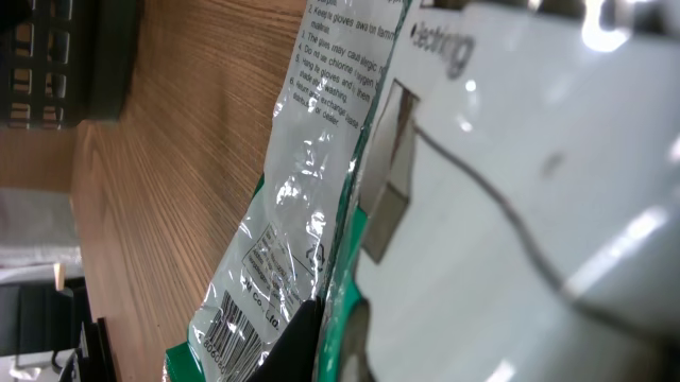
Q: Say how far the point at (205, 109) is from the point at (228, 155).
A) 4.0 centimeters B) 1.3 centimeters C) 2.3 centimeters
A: A
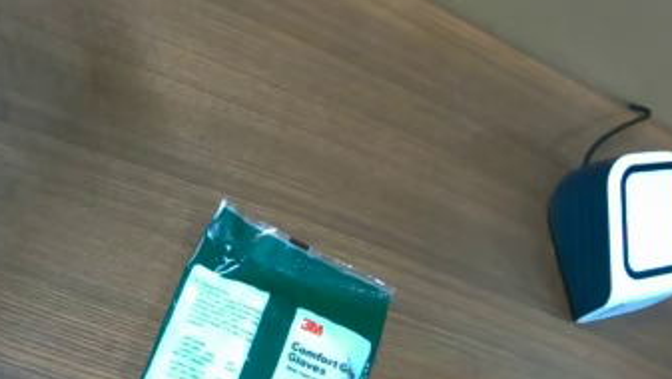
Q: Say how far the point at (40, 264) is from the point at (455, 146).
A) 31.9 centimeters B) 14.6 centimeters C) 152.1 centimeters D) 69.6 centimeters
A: A
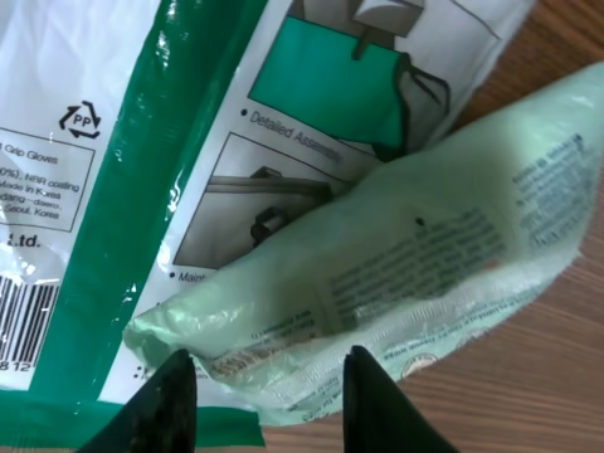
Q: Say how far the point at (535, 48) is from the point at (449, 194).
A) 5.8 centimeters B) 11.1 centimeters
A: A
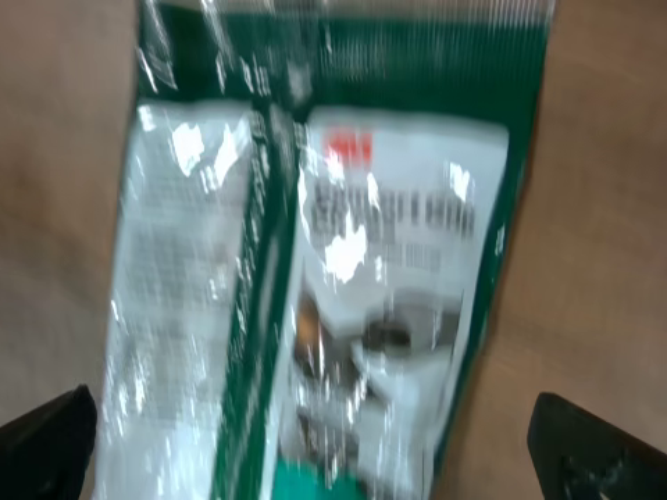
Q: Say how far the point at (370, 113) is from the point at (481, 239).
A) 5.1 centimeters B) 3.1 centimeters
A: A
